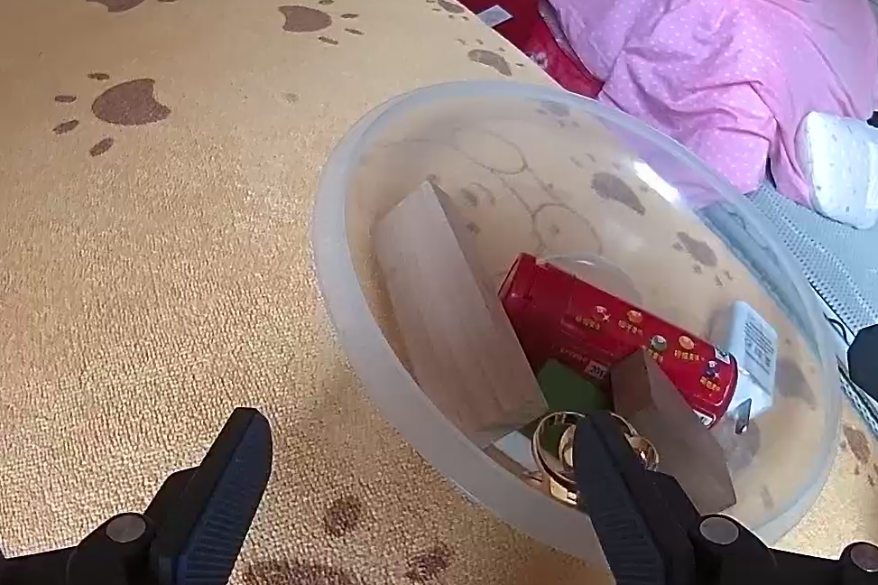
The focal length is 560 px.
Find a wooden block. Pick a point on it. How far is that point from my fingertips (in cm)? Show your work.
Where the fingertips would meet: at (417, 417), depth ~ 13.1 cm
Wooden block: at (465, 354), depth ~ 15.8 cm
Ahead = object depth - fingertip depth = 15.8 - 13.1 = 2.7 cm
Right of the fingertips ~ 1.4 cm
Down from the fingertips ~ -1.1 cm
Distance = sqrt(ahead**2 + right**2 + down**2) = sqrt(2.7**2 + 1.4**2 + (-1.1)**2) = 3.2 cm
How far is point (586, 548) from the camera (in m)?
0.119
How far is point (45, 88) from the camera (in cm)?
22.5
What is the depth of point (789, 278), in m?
0.227
